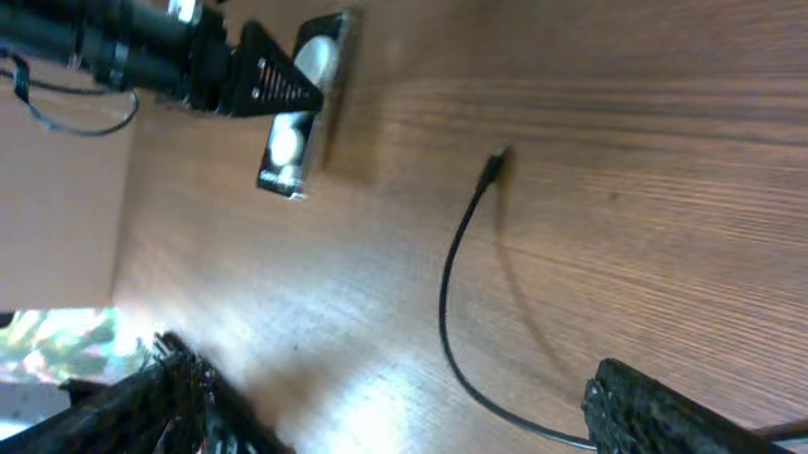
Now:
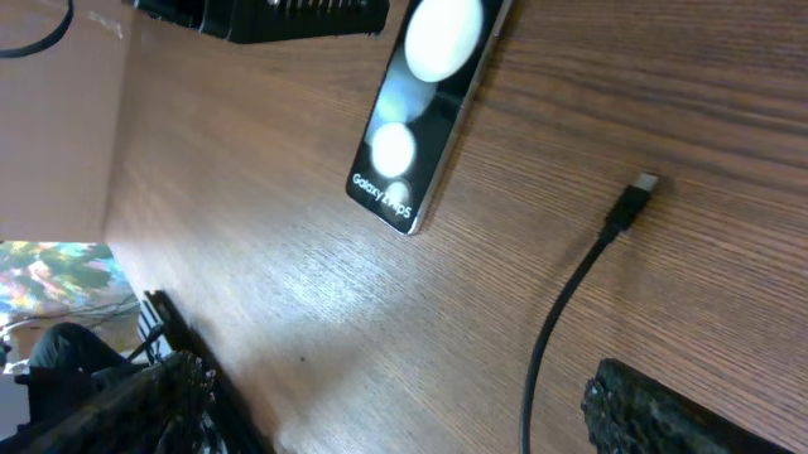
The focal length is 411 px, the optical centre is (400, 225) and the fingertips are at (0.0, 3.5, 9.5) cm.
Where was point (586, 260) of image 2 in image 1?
[470, 206]
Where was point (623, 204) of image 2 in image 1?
[487, 168]
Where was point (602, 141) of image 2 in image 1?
[476, 133]
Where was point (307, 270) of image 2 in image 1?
[294, 275]
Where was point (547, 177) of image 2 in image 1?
[446, 163]
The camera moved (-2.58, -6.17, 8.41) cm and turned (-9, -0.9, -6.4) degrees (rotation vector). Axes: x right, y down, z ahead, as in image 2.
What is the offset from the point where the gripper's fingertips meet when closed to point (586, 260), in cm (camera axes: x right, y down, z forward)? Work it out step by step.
In image 1: (470, 206)
Lens distortion: small
Corrected for the turn = (470, 206) rotated by (9, 0.9, 6.4) degrees = (483, 149)
Disparity in y = 149 − 260 = -111 px
Pixels from centre = 149 − 225 = -76 px
Depth = (focal length × move down − pixels from centre × move ahead) / disparity = (411 × (-6.17) − (-76) × 8.41) / (-111) = (-2535.87 − (-639.16)) / (-111) = -1896.71 / (-111) = 17.1 cm
Right of the camera = (x − centre x) × depth / focal length = (586 − 400) × 17.1 / 411 = 7.7 cm
Down from the camera = (y − centre y) × depth / focal length = (260 − 225) × 17.1 / 411 = 1.5 cm
From the fingertips = (right, down, depth) − fingertips = (7.7, 1.5, 17.1) − (0.0, 3.5, 9.5) = (7.7, -2.0, 7.6) cm
Would closing now pinch that exact spot? no
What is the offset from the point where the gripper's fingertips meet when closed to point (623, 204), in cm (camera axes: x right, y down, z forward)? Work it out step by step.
In image 1: (487, 168)
Lens distortion: small
Corrected for the turn = (487, 168) rotated by (9, 0.9, 6.4) degrees = (507, 111)
Disparity in x = 507 − 623 = -116 px
Pixels from centre = 507 − 400 = 107 px
Depth = (focal length × move right − pixels from centre × move ahead) / disparity = (411 × (-2.58) − 107 × 8.41) / (-116) = (-1060.38 − 899.87) / (-116) = -1960.25 / (-116) = 16.9 cm
Right of the camera = (x − centre x) × depth / focal length = (623 − 400) × 16.9 / 411 = 9.2 cm
Down from the camera = (y − centre y) × depth / focal length = (204 − 225) × 16.9 / 411 = -0.9 cm
From the fingertips = (right, down, depth) − fingertips = (9.2, -0.9, 16.9) − (0.0, 3.5, 9.5) = (9.2, -4.4, 7.4) cm
Would closing now pinch that exact spot? no
